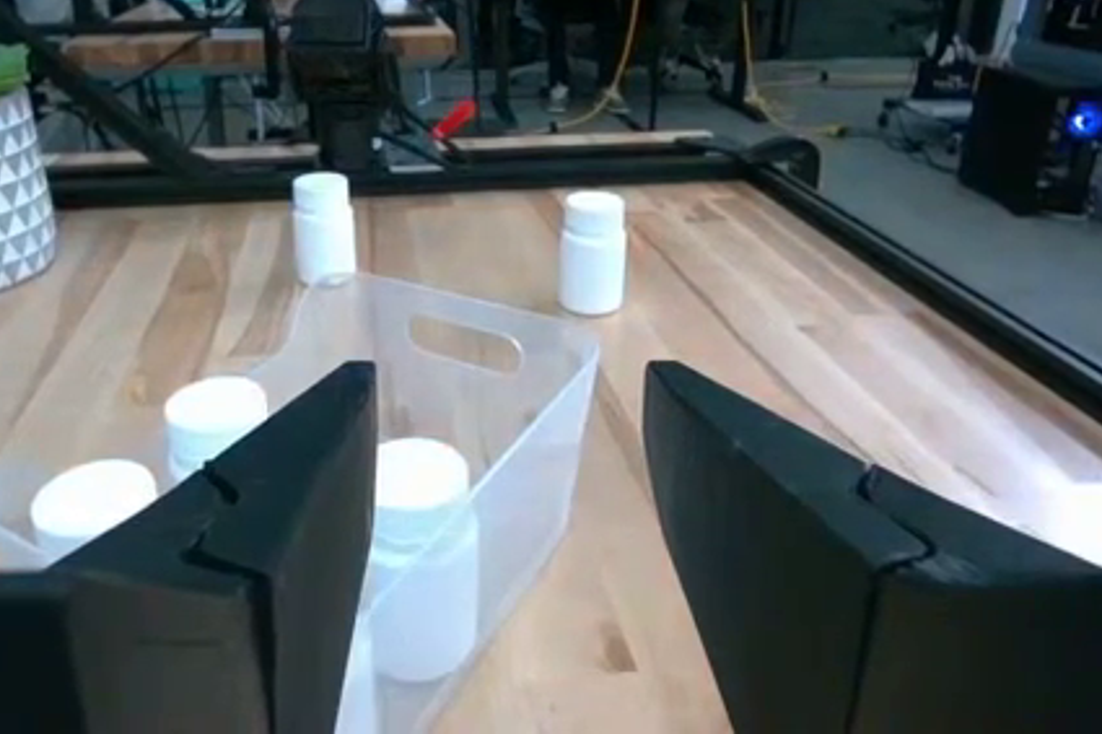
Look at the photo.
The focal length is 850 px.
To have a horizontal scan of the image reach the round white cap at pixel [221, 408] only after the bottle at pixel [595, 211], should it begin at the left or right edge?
Right
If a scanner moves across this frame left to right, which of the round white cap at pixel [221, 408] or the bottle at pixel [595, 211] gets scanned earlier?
The round white cap
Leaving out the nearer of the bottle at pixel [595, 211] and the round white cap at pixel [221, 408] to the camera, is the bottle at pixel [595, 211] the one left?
Yes
